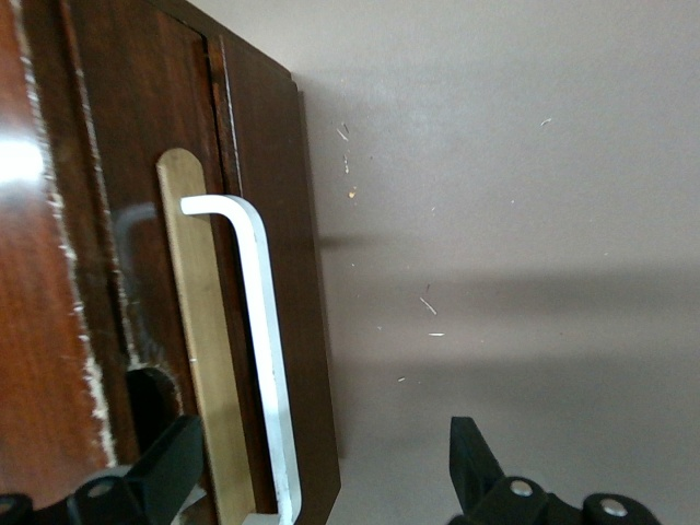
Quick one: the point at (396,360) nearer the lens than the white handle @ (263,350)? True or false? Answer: False.
